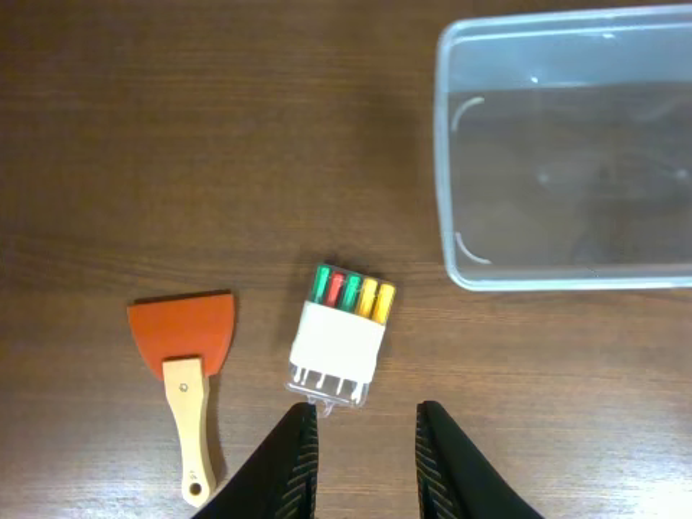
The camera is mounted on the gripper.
Query: Could the fingertips reach the container at 633,120 only by traveling more than 200mm in a straight line?
Result: Yes
Query: The wooden handle at 185,381 stays where it is. Does the container at 633,120 need to be moved left or right to reach it?
Result: Left
Query: Up or down: where is the container at 633,120 in the image relative to the wooden handle at 185,381?
Result: Up
Query: Does a forward move of 460mm leave the gripper's fingertips short of the wooden handle at 185,381?
Result: No
